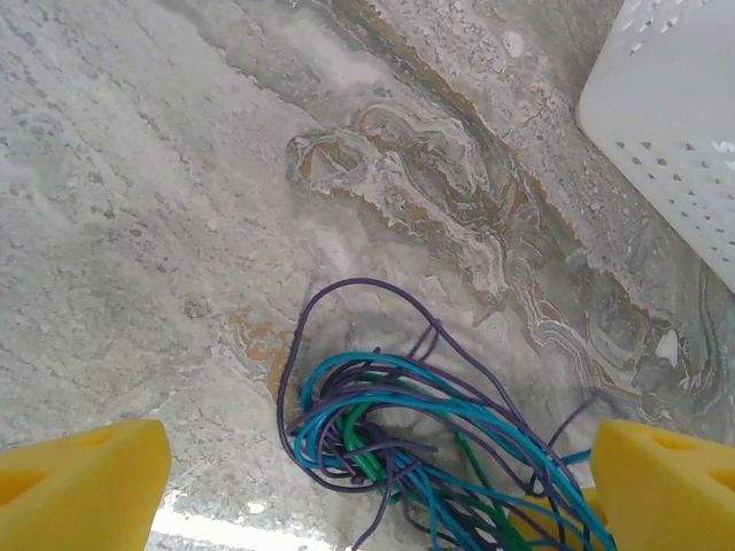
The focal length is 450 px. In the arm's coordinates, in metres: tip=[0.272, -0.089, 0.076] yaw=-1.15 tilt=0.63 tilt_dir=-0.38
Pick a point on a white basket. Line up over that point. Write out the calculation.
White basket: pixel (657, 103)
Spot straight below the gripper: (290, 378)
Error right in the picture: about 0.118 m
Error up in the picture: about 0.093 m
Picture right, in the arm's axes = (cos(yaw), sin(yaw)) = (cos(-1.15), sin(-1.15)) = (0.408, -0.913)
Picture up, in the arm's axes = (-sin(yaw), cos(yaw)) = (0.913, 0.408)
Move = error right * picture right + error up * picture up = 0.118 * (0.408, -0.913) + 0.093 * (0.913, 0.408) = (0.133, -0.070) m
New position = tip + move = (0.272, -0.089) + (0.133, -0.070) = (0.405, -0.159) m
Length of the move = sqrt(0.133^2 + (-0.070)^2) = 0.150 m
Lined up before the move (within 0.02 m)? 0.150 >= 0.02, so no
